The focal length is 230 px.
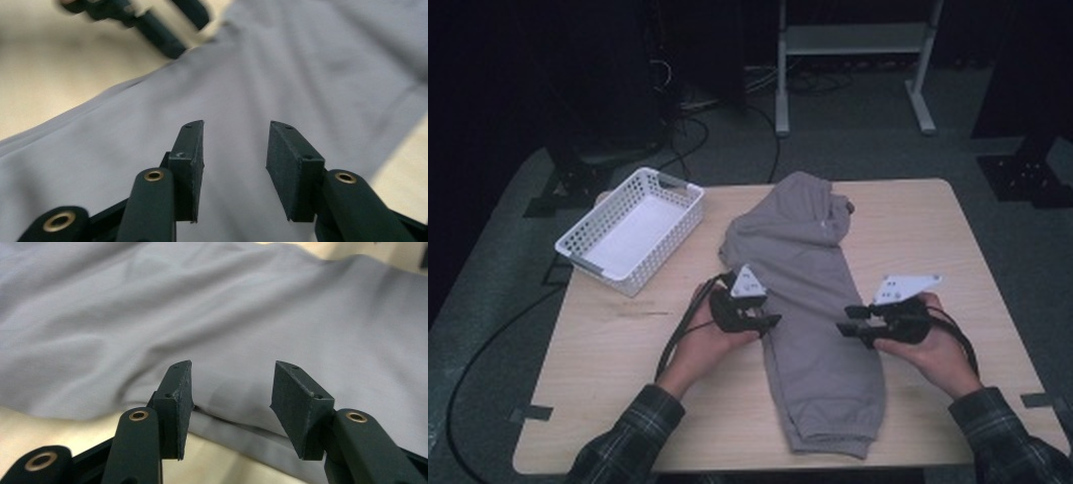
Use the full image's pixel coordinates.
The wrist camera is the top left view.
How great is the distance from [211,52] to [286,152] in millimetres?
177

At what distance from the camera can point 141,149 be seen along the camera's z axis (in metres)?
0.170

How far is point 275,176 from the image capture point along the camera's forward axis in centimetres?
9.4

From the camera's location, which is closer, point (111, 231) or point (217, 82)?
point (111, 231)

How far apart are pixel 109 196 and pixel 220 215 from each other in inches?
2.91

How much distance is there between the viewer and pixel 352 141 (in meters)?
0.171

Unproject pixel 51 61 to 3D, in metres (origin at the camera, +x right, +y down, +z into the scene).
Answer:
(-0.168, -0.061, 0.233)

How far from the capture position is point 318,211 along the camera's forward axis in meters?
0.070

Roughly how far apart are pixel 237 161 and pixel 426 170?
13.1cm

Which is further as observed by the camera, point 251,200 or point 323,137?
point 323,137

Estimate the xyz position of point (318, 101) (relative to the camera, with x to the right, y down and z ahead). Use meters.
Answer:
(0.090, -0.017, 0.195)

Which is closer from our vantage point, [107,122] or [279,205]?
[279,205]

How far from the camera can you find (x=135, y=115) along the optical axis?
0.621 ft

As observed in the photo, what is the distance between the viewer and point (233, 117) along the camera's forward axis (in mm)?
186

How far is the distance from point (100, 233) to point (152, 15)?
0.523ft

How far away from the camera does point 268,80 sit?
212 millimetres

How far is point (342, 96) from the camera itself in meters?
0.198
